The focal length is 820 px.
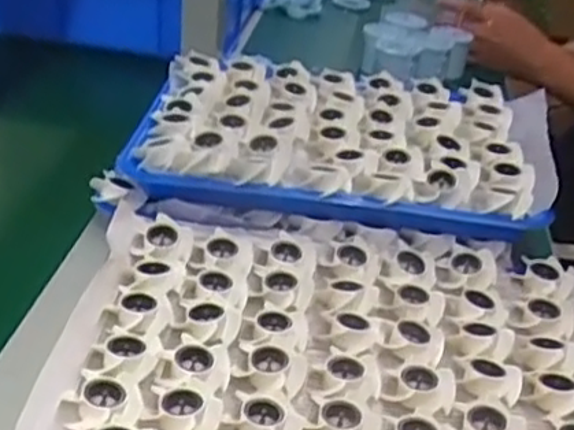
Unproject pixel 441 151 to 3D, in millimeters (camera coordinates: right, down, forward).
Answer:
(127, -52, 670)

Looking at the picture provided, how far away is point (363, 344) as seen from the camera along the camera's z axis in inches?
20.21

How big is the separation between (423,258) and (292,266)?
10.2cm

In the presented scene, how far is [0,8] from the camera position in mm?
1028

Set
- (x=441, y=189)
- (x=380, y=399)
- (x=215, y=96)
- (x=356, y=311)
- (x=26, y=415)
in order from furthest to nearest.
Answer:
(x=215, y=96) > (x=441, y=189) > (x=356, y=311) > (x=380, y=399) > (x=26, y=415)

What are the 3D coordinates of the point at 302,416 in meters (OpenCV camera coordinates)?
(0.008, 0.114, 0.454)

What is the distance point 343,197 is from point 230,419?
0.698 feet

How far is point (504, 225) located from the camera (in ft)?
2.004

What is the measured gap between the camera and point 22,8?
3.349 ft

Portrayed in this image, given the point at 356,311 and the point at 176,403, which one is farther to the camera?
the point at 356,311

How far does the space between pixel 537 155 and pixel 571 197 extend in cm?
47.6

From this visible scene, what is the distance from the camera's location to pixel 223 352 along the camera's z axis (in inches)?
19.32

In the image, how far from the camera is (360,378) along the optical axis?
1.550 feet

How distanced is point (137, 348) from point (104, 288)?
0.231 ft

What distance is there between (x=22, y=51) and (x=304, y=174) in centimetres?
58.5

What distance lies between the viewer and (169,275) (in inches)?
21.68

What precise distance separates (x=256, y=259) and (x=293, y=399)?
141 millimetres

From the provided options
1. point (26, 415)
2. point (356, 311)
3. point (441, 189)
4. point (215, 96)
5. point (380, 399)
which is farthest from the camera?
point (215, 96)

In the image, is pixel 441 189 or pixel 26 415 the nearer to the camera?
pixel 26 415

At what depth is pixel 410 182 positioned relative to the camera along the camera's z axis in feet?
2.030

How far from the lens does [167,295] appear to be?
538 mm

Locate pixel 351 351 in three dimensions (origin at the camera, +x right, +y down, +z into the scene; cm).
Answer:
(4.1, 8.6, 50.8)

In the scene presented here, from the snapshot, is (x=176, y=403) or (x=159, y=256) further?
(x=159, y=256)
